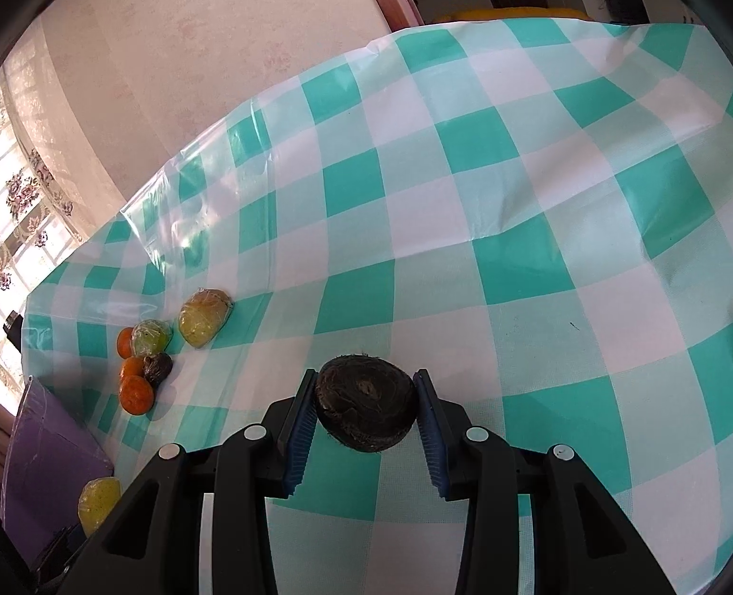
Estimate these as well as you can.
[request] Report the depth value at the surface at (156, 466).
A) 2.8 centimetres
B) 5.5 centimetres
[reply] B) 5.5 centimetres
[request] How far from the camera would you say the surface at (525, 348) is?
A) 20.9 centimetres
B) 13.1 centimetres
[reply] B) 13.1 centimetres
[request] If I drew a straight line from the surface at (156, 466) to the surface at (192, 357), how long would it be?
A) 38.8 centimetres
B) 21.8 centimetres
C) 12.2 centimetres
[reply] B) 21.8 centimetres
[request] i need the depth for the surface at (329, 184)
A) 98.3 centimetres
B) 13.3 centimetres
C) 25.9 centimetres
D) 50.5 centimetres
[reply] C) 25.9 centimetres
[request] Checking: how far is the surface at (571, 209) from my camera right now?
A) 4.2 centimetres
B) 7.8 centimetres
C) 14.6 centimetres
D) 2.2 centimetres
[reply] C) 14.6 centimetres
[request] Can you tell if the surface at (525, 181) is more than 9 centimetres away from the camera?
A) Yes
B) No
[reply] A) Yes
